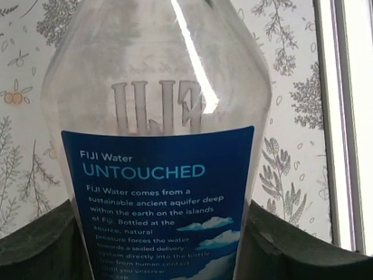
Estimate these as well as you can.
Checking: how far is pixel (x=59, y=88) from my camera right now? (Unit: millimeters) 76 mm
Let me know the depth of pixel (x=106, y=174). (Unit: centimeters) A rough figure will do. 8 cm
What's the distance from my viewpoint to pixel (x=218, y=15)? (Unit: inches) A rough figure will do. 3 in
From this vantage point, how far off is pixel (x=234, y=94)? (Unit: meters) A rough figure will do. 0.08 m
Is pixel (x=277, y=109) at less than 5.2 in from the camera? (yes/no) No
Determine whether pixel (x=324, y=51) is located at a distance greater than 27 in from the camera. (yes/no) No
